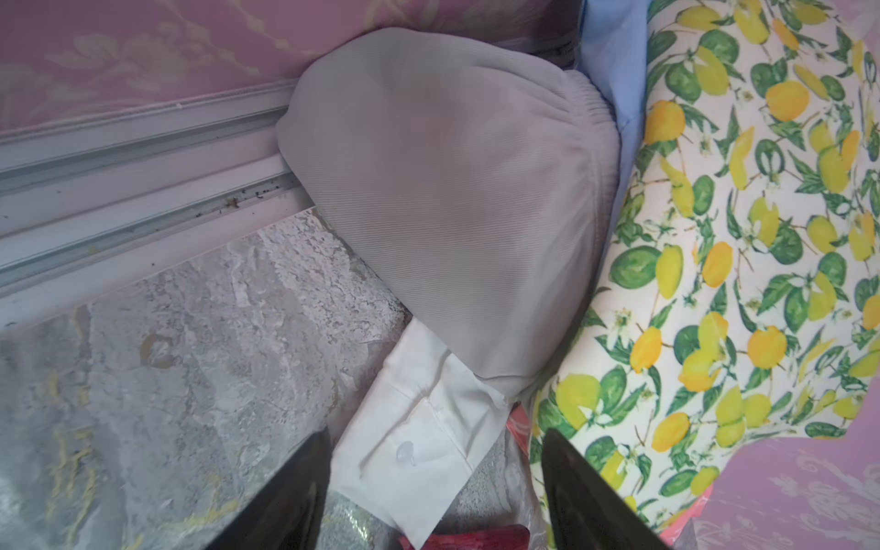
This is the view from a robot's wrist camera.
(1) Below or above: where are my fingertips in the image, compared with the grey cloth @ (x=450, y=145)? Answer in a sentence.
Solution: The fingertips appear below the grey cloth @ (x=450, y=145) in the image.
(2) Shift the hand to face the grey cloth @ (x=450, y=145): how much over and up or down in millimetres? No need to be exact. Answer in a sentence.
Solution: Before approaching the grey cloth @ (x=450, y=145), the arm must first move 10 millimeters right and 69 millimeters up.
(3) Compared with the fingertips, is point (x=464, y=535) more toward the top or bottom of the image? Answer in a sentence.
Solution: Point (x=464, y=535) is nearer the bottom of the image than the fingertips.
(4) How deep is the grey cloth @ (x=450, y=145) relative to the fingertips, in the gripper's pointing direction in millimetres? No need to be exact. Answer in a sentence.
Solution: The approach-axis offset between the TCP and the grey cloth @ (x=450, y=145) is 115 millimeters.
